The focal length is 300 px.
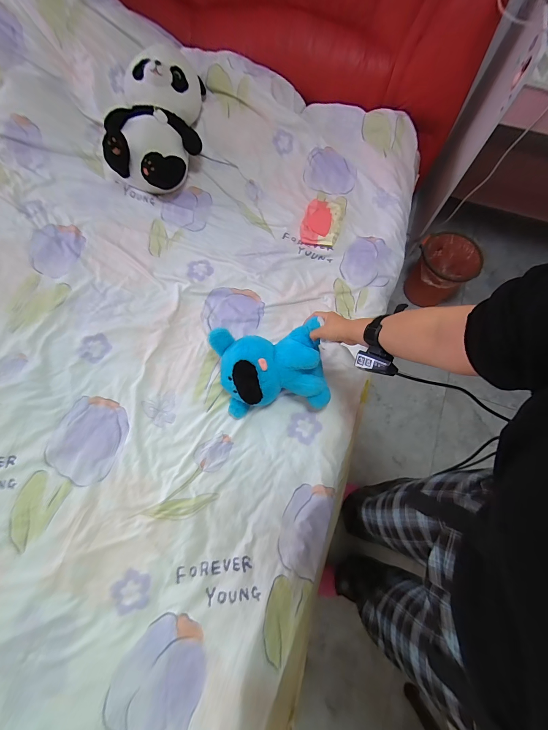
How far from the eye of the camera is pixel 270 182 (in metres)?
1.050

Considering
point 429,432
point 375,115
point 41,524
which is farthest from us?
point 429,432

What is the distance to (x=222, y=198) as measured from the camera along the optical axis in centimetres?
101.6

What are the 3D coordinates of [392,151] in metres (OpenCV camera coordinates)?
(0.412, -0.745, 1.057)

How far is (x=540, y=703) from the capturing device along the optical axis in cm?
22.7

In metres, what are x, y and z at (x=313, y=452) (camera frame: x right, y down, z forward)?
(0.098, 0.217, 0.747)

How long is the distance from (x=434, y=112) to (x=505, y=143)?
44.0 cm

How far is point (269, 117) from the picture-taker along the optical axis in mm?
1040

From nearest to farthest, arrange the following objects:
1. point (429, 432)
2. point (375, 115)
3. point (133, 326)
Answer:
point (133, 326) → point (375, 115) → point (429, 432)

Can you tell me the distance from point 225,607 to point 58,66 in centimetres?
162.9

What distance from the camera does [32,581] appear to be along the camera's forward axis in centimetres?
63.2

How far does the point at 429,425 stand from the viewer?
4.108 ft

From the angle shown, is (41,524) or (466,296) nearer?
(41,524)

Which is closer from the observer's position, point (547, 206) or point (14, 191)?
point (14, 191)

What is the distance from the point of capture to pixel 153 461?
73.3cm

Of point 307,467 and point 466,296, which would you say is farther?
point 466,296

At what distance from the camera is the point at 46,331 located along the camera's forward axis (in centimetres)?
83.4

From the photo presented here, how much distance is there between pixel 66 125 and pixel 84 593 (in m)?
1.387

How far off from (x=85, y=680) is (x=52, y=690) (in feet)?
0.179

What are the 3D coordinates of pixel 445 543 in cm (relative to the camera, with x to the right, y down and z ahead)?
(23.9, 24.9, 42.2)

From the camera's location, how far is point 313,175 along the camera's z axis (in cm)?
104.6

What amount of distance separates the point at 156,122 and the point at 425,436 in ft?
4.676

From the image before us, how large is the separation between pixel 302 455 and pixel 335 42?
133.7cm
